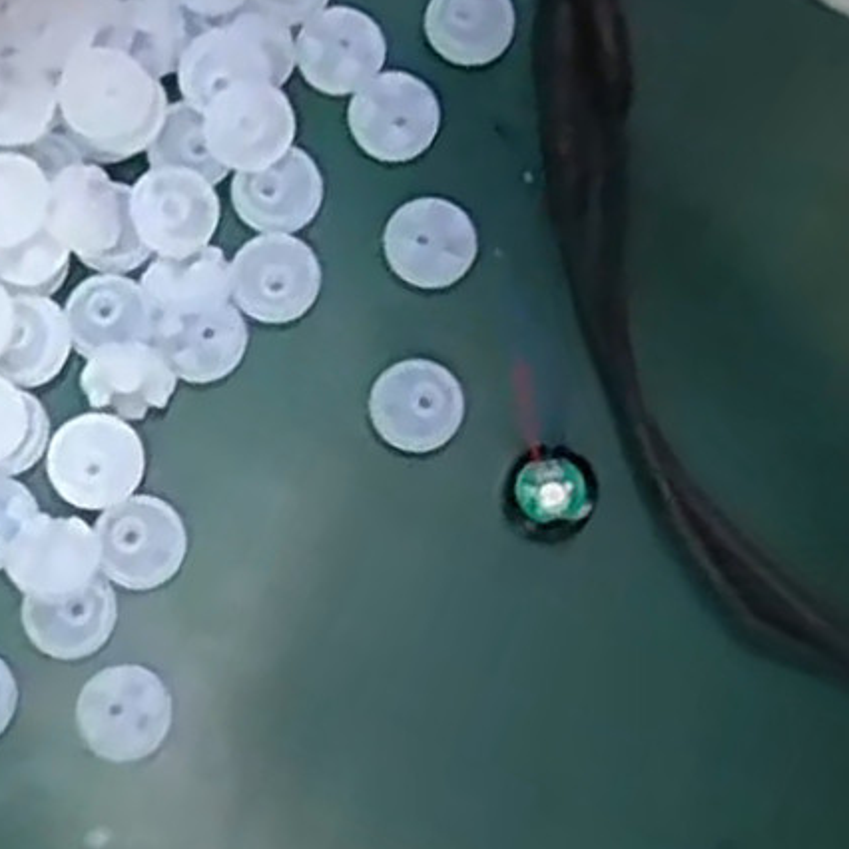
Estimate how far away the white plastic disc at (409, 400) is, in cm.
36.9
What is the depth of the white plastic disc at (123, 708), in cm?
35.7
